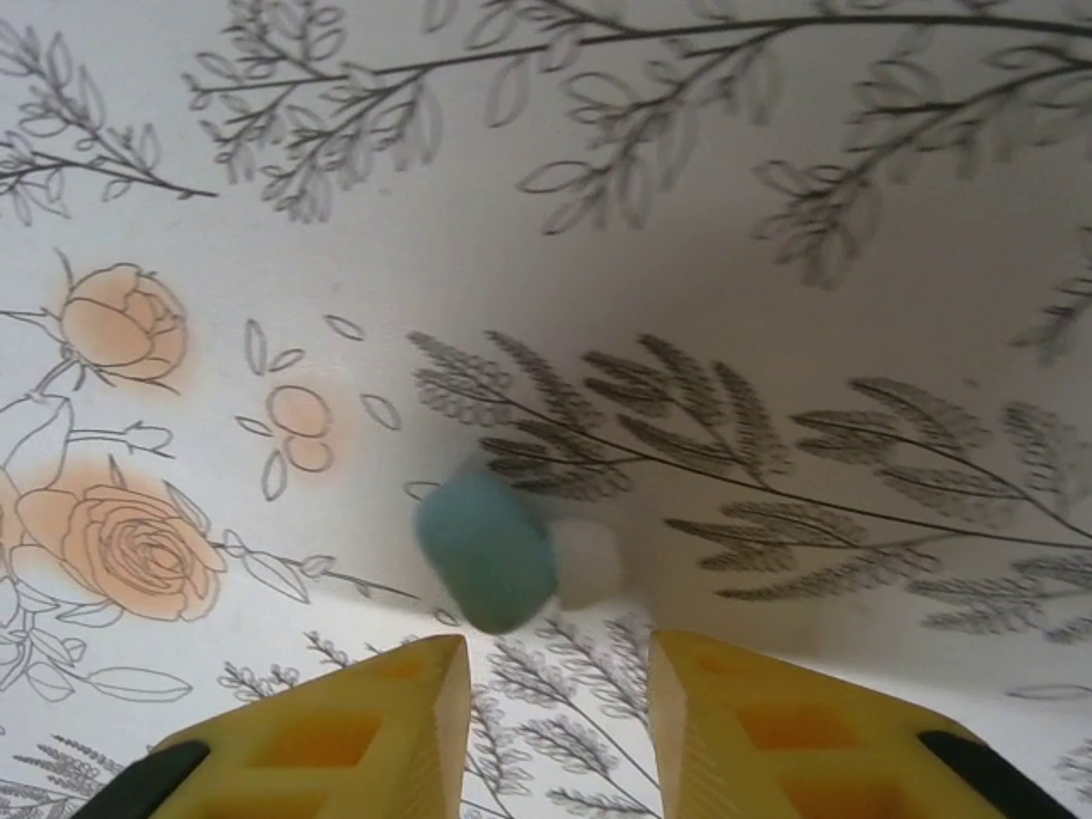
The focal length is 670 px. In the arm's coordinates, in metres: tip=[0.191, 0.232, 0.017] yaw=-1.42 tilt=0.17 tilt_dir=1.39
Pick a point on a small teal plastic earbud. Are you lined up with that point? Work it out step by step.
Small teal plastic earbud: pixel (487, 551)
Spot straight below the gripper: (566, 625)
Offset right in the picture ≈ -0.010 m
Offset up in the picture ≈ 0.016 m
Picture right, in the arm's axes = (cos(yaw), sin(yaw)) = (cos(-1.42), sin(-1.42)) = (0.150, -0.989)
Picture up, in the arm's axes = (-sin(yaw), cos(yaw)) = (0.989, 0.150)
Move = offset right × picture right + offset up × picture up = -0.010 × (0.150, -0.989) + 0.016 × (0.989, 0.150) = (0.014, 0.012) m
Target = tip + move = (0.191, 0.232) + (0.014, 0.012) = (0.205, 0.244) m
Distance to move = √(0.014² + 0.012²) = 0.018 m
Lined up (within 0.02 m)? 0.018 < 0.02, so yes
